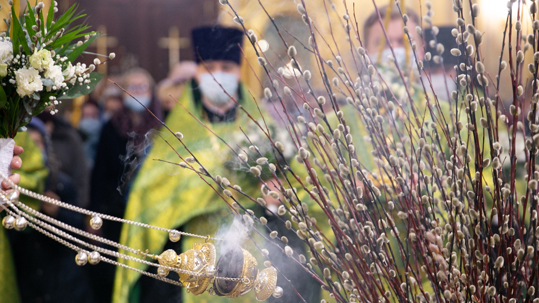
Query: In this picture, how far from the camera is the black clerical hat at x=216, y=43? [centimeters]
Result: 353.5 cm.
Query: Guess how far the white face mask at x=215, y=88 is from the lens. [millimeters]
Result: 3556 mm.
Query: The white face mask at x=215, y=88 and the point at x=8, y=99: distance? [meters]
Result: 1.171 m.
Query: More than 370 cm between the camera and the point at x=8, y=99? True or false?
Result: False.
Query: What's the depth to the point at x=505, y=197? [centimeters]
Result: 211.4 cm.
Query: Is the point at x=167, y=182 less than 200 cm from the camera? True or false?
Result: False.
